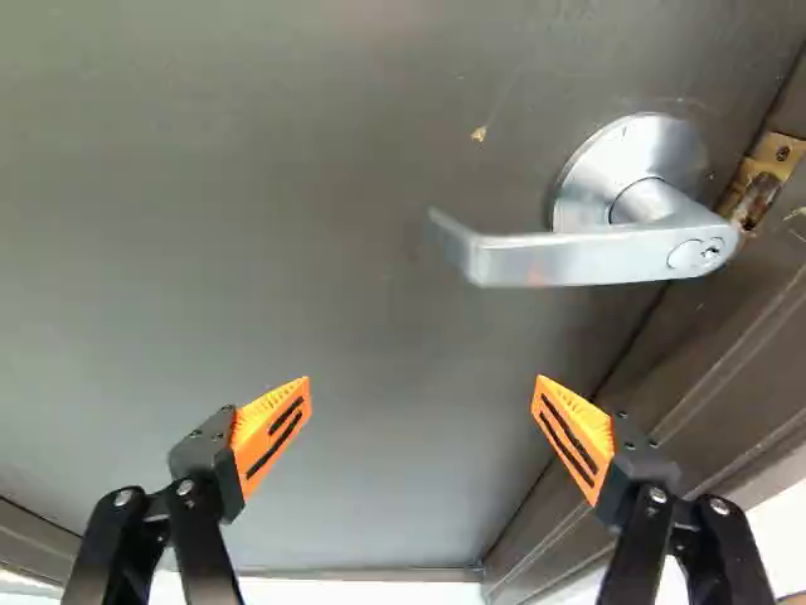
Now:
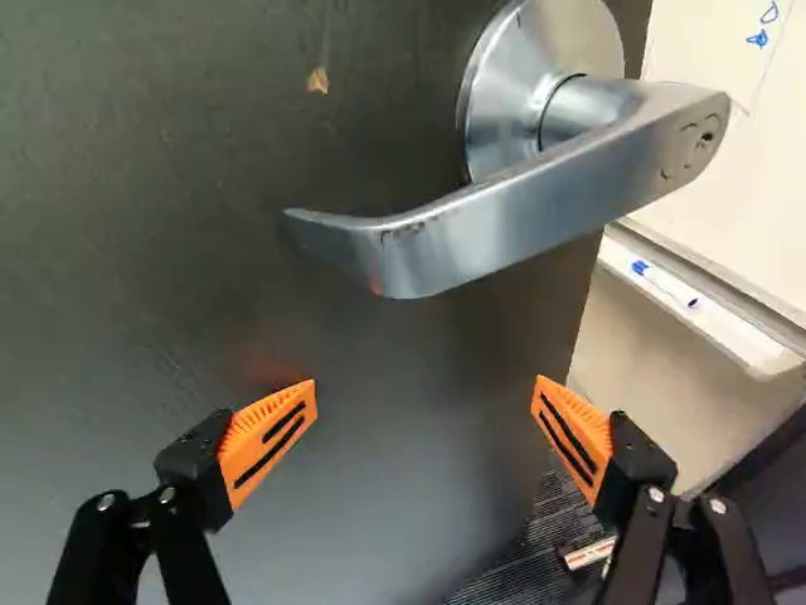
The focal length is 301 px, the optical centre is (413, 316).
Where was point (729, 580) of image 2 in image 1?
on the gripper
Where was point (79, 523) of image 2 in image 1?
on the gripper
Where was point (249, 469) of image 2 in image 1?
on the gripper
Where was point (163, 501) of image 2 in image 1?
on the gripper
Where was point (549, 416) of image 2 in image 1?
on the gripper
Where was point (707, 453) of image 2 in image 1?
hidden
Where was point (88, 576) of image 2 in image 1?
on the gripper
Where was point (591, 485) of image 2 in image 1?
on the gripper
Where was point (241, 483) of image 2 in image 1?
on the gripper
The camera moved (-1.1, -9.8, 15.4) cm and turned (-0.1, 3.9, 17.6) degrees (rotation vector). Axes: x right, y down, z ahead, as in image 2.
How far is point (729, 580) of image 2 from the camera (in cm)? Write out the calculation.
Same point in image 1: it moves with the camera, so can't triangulate
Depth by eye ≈ 7.5 cm
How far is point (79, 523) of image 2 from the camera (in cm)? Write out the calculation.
Same point in image 1: it moves with the camera, so can't triangulate
Depth by eye ≈ 8.9 cm
